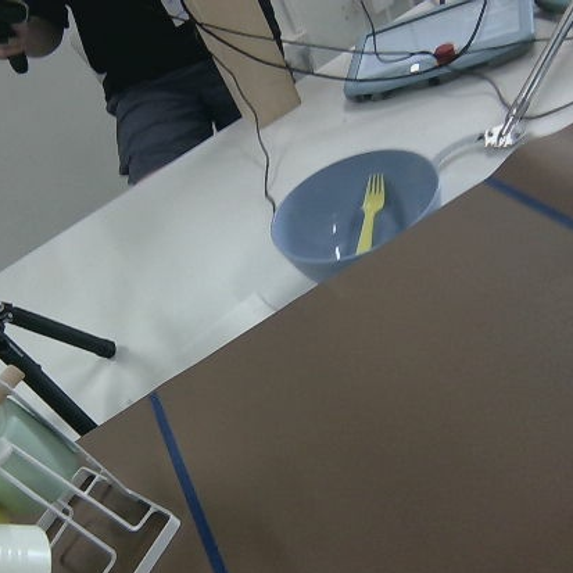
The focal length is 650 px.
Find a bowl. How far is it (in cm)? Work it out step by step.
Location: (318, 221)
Endpoints: (280, 251), (428, 160)
Size in pixels = √((428 - 280)² + (251 - 160)²) = 174 px
Physical size ≈ 18.9 cm
Distance from the camera = focal length × physical size / size in pixels = 650 × 18.9 / 174 = 70.6 cm
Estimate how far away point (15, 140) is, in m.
2.20
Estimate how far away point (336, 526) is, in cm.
45.9
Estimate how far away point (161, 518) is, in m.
0.53
